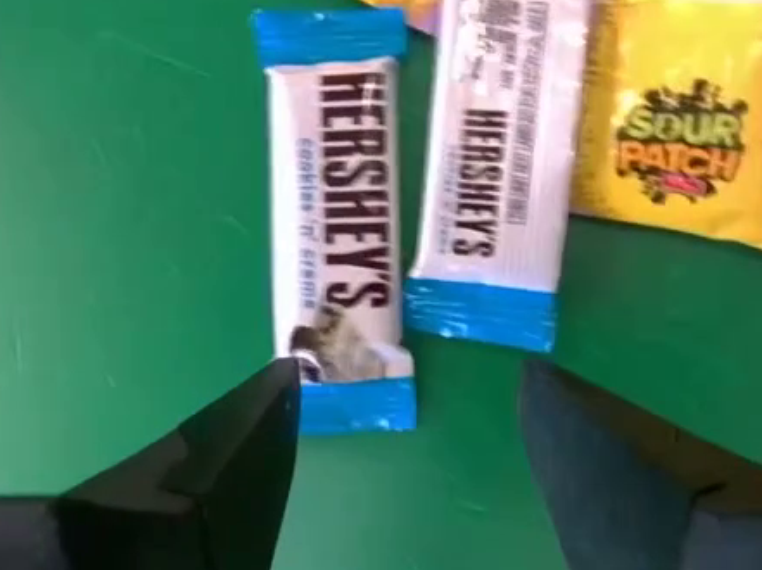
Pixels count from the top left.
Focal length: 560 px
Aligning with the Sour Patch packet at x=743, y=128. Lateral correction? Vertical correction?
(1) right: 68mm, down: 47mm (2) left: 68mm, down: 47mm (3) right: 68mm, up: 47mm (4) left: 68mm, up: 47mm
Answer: (3) right: 68mm, up: 47mm
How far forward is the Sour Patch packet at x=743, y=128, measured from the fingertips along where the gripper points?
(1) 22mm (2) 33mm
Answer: (1) 22mm
